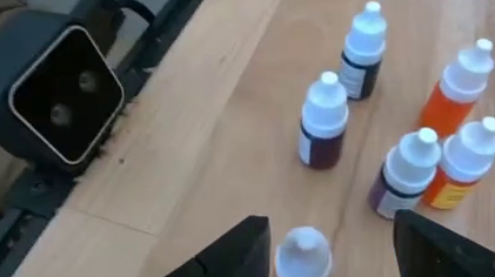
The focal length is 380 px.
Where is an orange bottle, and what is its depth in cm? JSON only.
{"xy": [461, 86], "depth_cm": 15.4}
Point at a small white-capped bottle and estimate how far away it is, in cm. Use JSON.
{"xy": [361, 53], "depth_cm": 16.5}
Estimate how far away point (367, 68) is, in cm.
17.1
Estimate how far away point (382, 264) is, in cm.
14.8
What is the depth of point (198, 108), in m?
0.184
